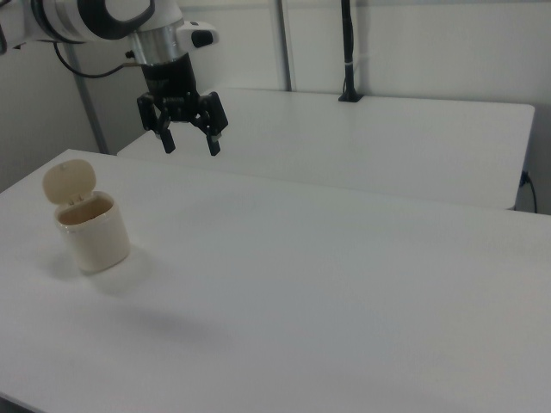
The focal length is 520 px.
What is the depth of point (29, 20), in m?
0.692
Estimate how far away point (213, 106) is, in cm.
80.9
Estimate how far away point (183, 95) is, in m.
0.810
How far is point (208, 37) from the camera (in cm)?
77.7
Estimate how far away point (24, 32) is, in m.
0.691
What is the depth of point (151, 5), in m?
0.698
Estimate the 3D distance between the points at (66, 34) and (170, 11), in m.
0.146
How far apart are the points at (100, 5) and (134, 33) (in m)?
0.102
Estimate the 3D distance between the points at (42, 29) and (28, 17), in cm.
2.1
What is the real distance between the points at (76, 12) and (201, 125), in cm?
25.2
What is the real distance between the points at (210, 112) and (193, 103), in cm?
3.2
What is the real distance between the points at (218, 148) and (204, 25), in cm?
19.1
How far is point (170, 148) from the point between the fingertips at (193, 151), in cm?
4.4
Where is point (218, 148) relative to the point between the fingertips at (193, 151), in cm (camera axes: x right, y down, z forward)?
4.6, -0.2, -3.3
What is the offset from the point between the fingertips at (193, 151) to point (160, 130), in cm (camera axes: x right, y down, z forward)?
-5.2, -3.4, -1.6
